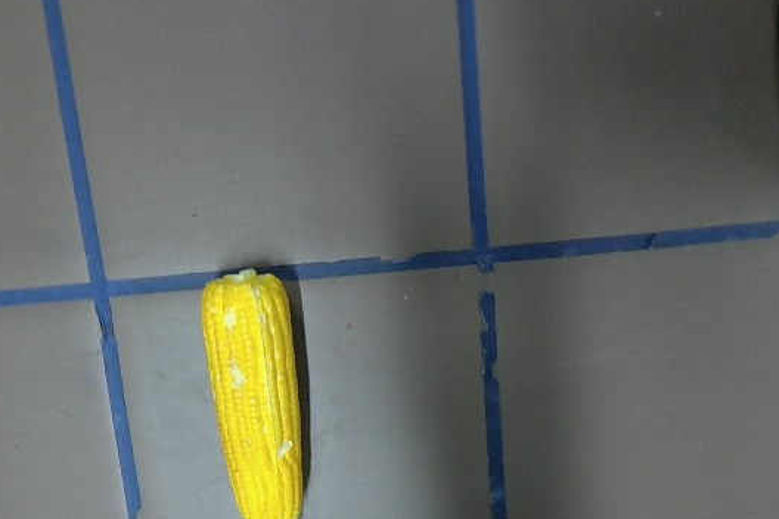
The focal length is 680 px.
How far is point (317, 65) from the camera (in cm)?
38.6
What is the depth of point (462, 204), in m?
0.401
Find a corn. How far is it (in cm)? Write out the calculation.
Position in the image: (245, 308)
Edge pixels: (219, 422), (298, 414)
Span in pixels = sqrt((298 - 219)^2 + (422 - 414)^2) = 79 px
True span: about 4.5 cm
Depth = focal length * true span / span in pixels = 680 * 4.5 / 79 = 38.7 cm
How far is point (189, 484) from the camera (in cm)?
43.9
